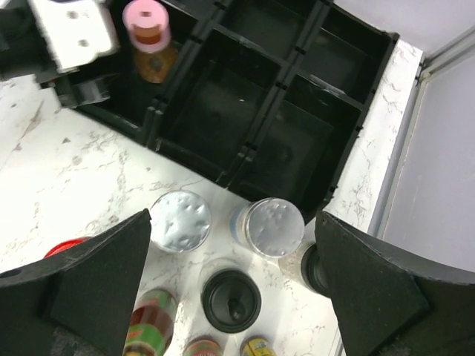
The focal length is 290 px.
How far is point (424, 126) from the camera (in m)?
0.506
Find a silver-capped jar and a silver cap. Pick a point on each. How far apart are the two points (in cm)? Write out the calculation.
Silver-capped jar: pixel (268, 226), depth ≈ 27.2 cm
Silver cap: pixel (180, 214), depth ≈ 26.2 cm
Difference across the image ≈ 8.1 cm
Depth difference = 27.2 - 26.2 = 1.0 cm
Straight-line distance = √(difference across the image² + depth difference²) = √(8.1² + 1.0²) = 8.2 cm
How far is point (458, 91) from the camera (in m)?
0.461
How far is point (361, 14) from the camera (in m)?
0.508
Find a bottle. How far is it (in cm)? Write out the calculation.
Position in the image: (144, 16)
Edge pixels: (133, 45), (170, 34)
Apparent span = √((170 - 133)² + (45 - 34)²) = 39 px
True span ≈ 4.6 cm
Distance = focal length × true span / apparent span = 290 × 4.6 / 39 = 34.2 cm
